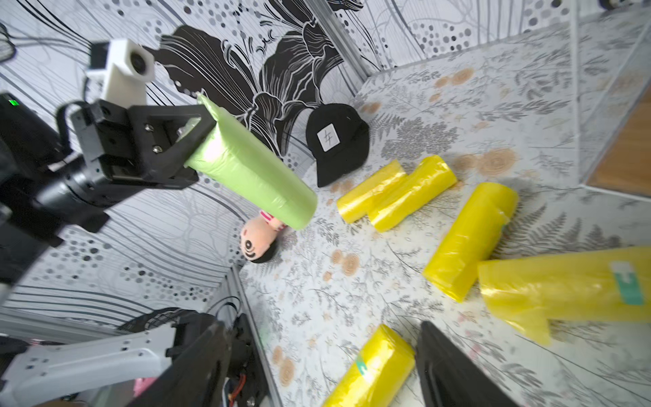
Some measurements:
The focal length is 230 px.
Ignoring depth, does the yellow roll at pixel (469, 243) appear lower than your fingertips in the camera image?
no
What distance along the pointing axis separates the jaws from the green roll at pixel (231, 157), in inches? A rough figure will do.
6 in
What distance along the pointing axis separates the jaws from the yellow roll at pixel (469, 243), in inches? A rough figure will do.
6 in
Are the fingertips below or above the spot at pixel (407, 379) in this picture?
above
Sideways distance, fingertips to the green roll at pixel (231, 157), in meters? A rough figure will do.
left 0.09 m
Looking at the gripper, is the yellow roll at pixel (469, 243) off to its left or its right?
right
